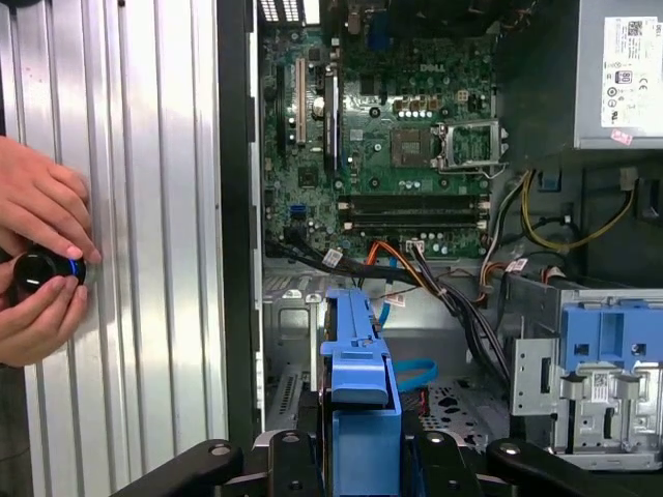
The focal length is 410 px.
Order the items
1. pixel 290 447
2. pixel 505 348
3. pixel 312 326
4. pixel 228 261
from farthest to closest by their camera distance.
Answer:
pixel 505 348 → pixel 312 326 → pixel 228 261 → pixel 290 447

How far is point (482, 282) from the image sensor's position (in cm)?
43.3

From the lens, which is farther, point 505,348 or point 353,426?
point 505,348

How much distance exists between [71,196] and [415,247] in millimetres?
365

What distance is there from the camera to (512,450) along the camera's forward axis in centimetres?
10.8

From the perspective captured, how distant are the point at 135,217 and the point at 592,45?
1.509 feet

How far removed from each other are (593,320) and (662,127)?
0.494 ft

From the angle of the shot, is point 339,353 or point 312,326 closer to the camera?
point 339,353

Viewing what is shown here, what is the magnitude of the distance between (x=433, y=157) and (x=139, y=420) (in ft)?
1.494

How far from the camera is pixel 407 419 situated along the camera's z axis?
13.1 cm

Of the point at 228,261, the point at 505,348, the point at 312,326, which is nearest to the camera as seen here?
the point at 228,261

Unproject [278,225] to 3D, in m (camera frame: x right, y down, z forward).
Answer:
(-0.055, -0.030, 0.444)

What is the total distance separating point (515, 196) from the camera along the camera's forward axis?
433mm

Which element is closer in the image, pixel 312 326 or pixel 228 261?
pixel 228 261

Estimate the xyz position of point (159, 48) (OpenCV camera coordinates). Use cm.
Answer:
(-18.9, -22.8, 45.2)

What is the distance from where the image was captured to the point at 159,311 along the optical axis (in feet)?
1.558

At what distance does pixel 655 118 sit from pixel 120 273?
1.720 feet

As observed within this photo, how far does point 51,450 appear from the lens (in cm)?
48.9

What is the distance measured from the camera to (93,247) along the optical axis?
45.2 centimetres

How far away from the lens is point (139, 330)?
0.480 m

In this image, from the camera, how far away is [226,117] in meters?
0.284

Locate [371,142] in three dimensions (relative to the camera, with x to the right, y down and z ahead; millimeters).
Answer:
(45, -118, 439)

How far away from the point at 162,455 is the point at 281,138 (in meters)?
0.398
